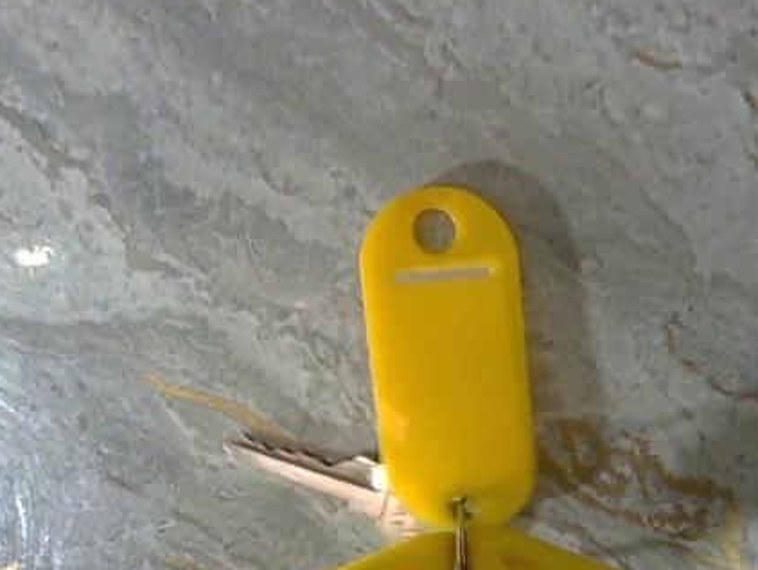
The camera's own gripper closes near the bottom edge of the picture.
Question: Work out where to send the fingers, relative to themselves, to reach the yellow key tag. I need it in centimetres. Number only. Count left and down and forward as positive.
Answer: [0.2, -2.5, 1.2]

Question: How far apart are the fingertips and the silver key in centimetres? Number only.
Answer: 3.0

